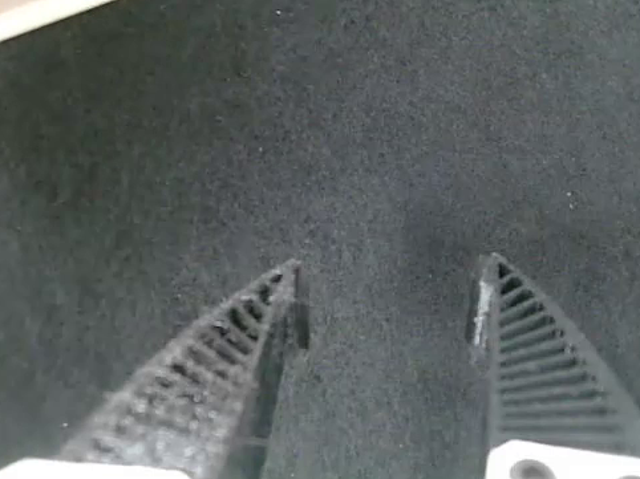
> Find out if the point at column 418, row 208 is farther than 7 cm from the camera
Yes.
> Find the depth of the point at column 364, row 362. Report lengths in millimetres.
About 163 mm.
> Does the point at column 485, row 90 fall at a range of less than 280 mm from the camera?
Yes.
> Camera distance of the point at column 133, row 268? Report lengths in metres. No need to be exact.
About 0.17 m.
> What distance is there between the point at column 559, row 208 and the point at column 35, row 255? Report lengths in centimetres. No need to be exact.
About 15 cm.
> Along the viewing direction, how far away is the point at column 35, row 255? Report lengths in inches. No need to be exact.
About 7 in.
